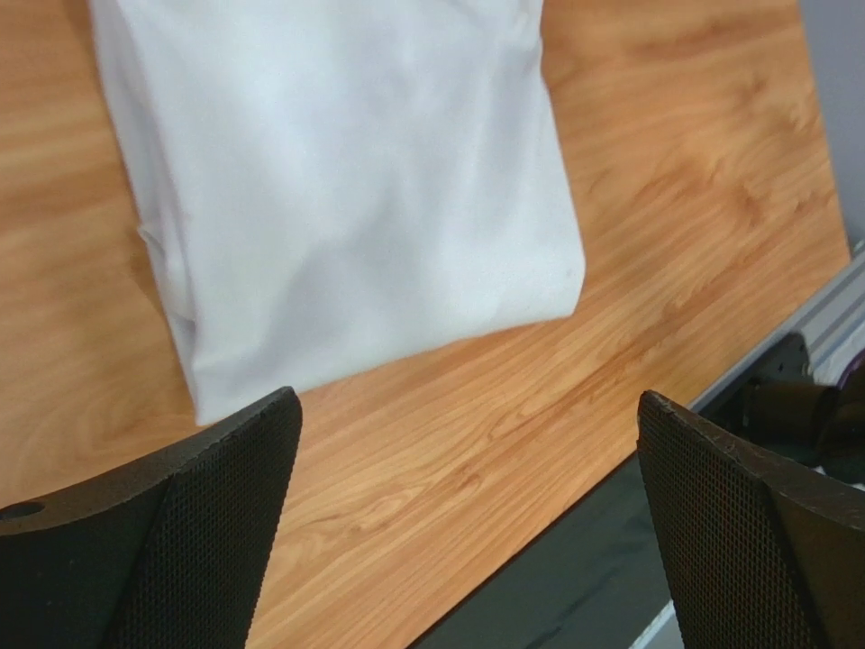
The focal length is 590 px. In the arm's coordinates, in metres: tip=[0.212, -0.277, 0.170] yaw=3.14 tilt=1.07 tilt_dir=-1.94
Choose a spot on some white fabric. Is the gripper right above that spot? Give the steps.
White fabric: pixel (336, 123)
Going straight down, the gripper lands at: (291, 392)
Error right in the picture ≈ 0.008 m
Error up in the picture ≈ 0.123 m
Picture right, in the arm's axes = (cos(yaw), sin(yaw)) = (cos(3.14), sin(3.14)) = (-1.000, 0.002)
Picture up, in the arm's axes = (-sin(yaw), cos(yaw)) = (-0.002, -1.000)
Move = error right × picture right + error up × picture up = 0.008 × (-1.000, 0.002) + 0.123 × (-0.002, -1.000) = (-0.008, -0.123) m
Target = tip + move = (0.212, -0.277) + (-0.008, -0.123) = (0.204, -0.400) m
Distance to move = √((-0.008)² + (-0.123)²) = 0.123 m
Lined up (within 0.02 m)? 0.123 ≥ 0.02, so no
